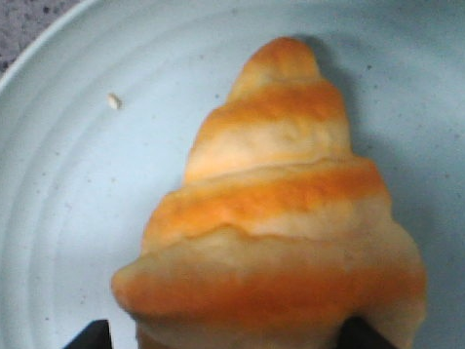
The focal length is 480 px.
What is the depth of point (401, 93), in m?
0.147
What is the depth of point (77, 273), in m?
0.153
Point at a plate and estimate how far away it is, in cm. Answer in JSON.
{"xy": [59, 175], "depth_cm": 14.9}
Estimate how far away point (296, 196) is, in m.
0.113
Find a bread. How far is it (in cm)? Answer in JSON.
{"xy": [277, 243], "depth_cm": 10.9}
